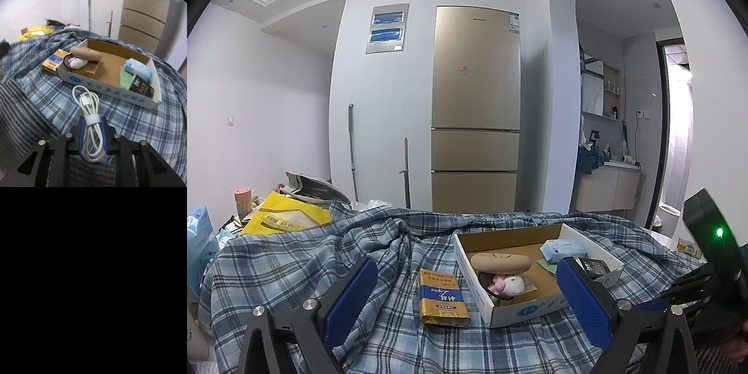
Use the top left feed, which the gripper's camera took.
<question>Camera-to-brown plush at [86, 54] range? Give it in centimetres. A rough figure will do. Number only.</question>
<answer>18</answer>
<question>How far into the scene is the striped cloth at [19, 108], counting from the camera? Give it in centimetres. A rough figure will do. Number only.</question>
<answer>12</answer>
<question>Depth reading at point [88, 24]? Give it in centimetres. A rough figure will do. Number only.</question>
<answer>138</answer>
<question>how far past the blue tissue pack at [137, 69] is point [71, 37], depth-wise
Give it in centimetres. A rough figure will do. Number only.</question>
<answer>13</answer>
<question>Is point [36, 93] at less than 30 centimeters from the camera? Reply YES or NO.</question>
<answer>YES</answer>
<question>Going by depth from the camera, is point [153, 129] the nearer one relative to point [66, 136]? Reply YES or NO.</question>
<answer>NO</answer>
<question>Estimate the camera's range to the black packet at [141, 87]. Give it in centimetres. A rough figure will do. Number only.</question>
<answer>18</answer>
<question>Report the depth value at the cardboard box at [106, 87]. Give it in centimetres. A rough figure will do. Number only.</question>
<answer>17</answer>
